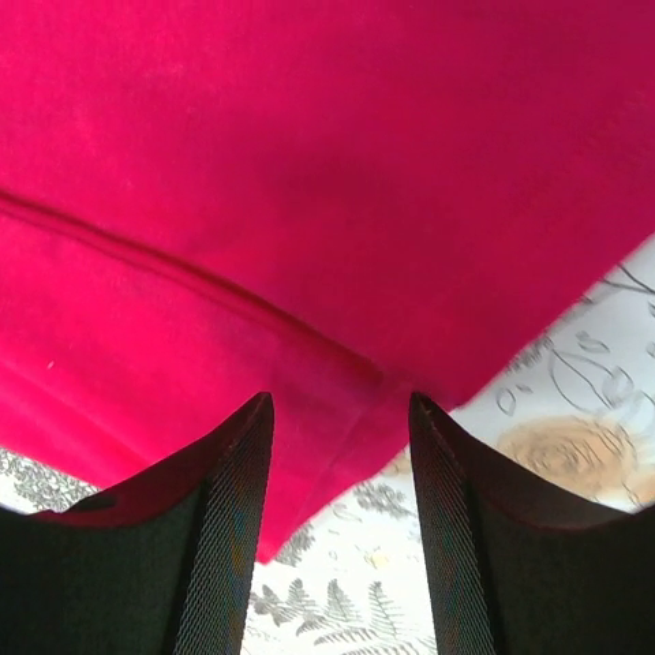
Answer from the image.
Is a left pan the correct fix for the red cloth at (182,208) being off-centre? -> yes
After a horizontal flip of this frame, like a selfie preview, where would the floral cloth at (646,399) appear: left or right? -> left
